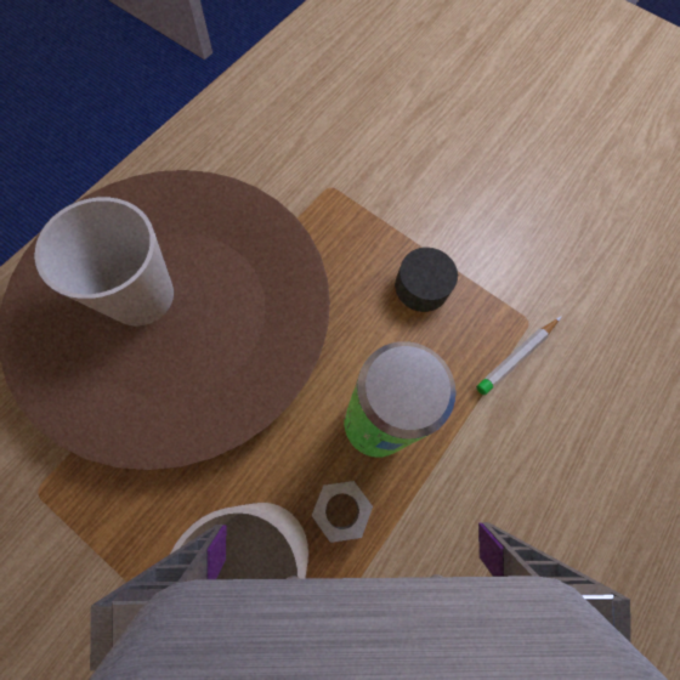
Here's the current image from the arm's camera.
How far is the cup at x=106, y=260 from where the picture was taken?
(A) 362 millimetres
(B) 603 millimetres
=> (A)
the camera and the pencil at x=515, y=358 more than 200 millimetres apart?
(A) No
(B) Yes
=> (B)
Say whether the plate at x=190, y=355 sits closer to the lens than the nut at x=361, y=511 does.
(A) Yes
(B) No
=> (B)
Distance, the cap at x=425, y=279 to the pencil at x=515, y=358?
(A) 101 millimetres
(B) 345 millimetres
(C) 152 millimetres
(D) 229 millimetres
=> (A)
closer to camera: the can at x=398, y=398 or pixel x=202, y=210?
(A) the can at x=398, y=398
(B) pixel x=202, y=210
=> (A)
